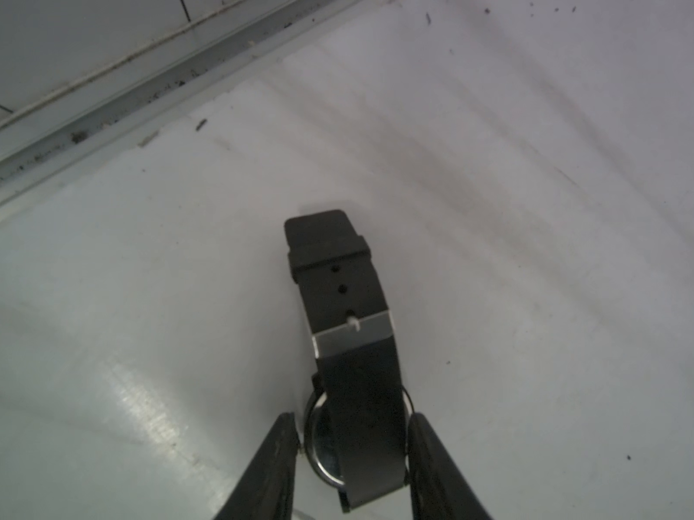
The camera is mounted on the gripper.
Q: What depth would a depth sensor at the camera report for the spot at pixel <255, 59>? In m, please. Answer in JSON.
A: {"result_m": 0.10}
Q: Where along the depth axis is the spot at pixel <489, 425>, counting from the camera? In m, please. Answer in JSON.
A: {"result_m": 0.12}
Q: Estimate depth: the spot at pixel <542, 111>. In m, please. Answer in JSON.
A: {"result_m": 0.13}
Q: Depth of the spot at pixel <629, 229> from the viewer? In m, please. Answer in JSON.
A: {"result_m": 0.14}
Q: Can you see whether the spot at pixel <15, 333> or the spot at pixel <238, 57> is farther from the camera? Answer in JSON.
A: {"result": "spot at pixel <238, 57>"}
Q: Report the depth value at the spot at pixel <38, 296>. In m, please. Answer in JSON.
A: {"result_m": 0.08}
